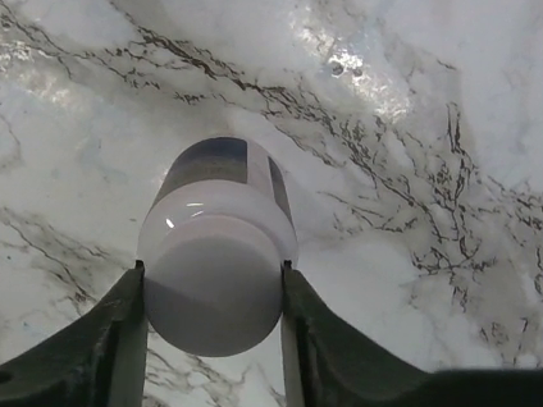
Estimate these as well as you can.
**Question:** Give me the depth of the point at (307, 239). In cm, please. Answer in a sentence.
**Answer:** The point at (307, 239) lies at roughly 22.6 centimeters from the camera.

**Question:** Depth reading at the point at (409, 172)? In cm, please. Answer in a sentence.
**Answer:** Measured from the camera, the point at (409, 172) is 21.7 centimeters away.

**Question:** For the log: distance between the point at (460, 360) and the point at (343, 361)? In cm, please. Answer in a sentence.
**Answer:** The estimated distance from the point at (343, 361) to the point at (460, 360) is 20.0 centimeters.

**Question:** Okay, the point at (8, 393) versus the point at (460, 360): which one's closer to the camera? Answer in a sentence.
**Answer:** In this photo, of the point at (8, 393) and the point at (460, 360), the one closer to the camera is the point at (8, 393).

